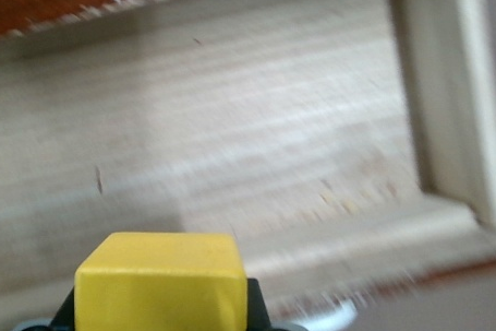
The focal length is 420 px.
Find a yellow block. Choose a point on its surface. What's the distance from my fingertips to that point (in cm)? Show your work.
Where the fingertips would meet: at (171, 300), depth ~ 16.4 cm
Yellow block: at (160, 297), depth ~ 11.9 cm
Forward = object depth - fingertip depth = 11.9 - 16.4 = -4.5 cm
Right of the fingertips ~ 0.0 cm
Down from the fingertips ~ -1.7 cm
Distance = sqrt(forward**2 + right**2 + down**2) = sqrt((-4.5)**2 + 0.0**2 + (-1.7)**2) = 4.8 cm
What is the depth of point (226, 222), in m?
0.258
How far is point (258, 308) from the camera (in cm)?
13.2
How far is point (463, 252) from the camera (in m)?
0.197
